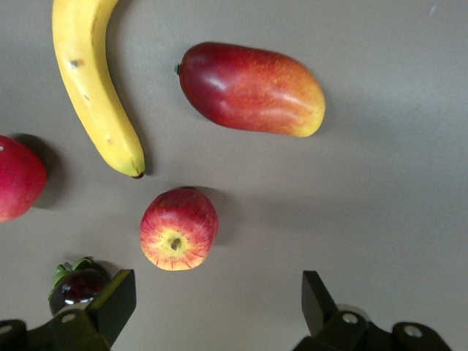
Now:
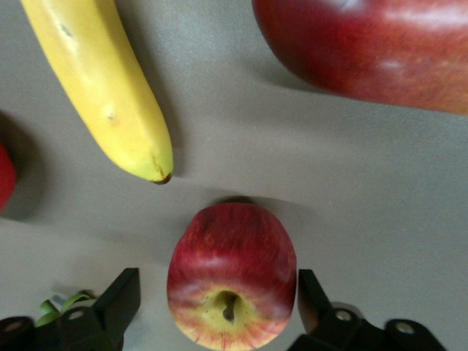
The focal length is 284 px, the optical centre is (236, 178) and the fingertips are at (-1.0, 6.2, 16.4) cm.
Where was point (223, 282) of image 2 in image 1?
[169, 225]
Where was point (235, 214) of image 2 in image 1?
[180, 194]
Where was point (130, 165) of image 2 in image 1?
[119, 167]
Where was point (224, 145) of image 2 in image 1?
[175, 155]
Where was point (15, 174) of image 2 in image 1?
[46, 177]
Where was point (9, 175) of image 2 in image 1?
[42, 176]
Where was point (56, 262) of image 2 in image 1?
[68, 237]
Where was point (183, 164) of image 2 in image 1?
[152, 167]
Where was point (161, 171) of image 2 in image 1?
[137, 170]
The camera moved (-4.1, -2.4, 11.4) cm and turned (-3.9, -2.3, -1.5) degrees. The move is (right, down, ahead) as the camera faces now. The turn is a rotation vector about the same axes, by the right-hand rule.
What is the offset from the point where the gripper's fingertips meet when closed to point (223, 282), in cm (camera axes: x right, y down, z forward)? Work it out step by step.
In image 1: (169, 225)
Lens distortion: small
Without the rotation = (169, 225) rotated by (3.9, 2.3, 1.5) degrees = (181, 203)
Parallax in y = 203 - 282 = -79 px
Pixels from centre = 203 - 178 = 25 px
Depth = (focal length * move down - pixels from centre * move ahead) / parallax = (284 * (-2.4) - 25 * 11.4) / (-79) = (-681.6 - 285) / (-79) = -966.6 / (-79) = 12.2 cm
Right of the camera = (x - centre x) * depth / focal length = (223 - 236) * 12.2 / 284 = -0.6 cm
Down from the camera = (y - centre y) * depth / focal length = (282 - 178) * 12.2 / 284 = 4.5 cm
Offset = (right, down, depth) - fingertips = (-0.6, 4.5, 12.2) - (-1.0, 6.2, 16.4) = (0.4, -1.7, -4.2) cm
Between the fingers? no
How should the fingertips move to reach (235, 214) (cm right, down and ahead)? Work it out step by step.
In image 1: (180, 194)
Lens distortion: small
Without the rotation = (180, 194) rotated by (3.9, 2.3, 1.5) degrees = (192, 173)
Parallax in x = 192 - 235 = -43 px
Pixels from centre = 192 - 236 = -44 px
Depth = (focal length * move right - pixels from centre * move ahead) / parallax = (284 * (-4.1) - (-44) * 11.4) / (-43) = (-1164.4 - (-501.6)) / (-43) = -662.8 / (-43) = 15.4 cm
Right of the camera = (x - centre x) * depth / focal length = (235 - 236) * 15.4 / 284 = -0.1 cm
Down from the camera = (y - centre y) * depth / focal length = (214 - 178) * 15.4 / 284 = 2.0 cm
Offset = (right, down, depth) - fingertips = (-0.1, 2.0, 15.4) - (-1.0, 6.2, 16.4) = (0.9, -4.2, -1.0) cm
Between the fingers? no
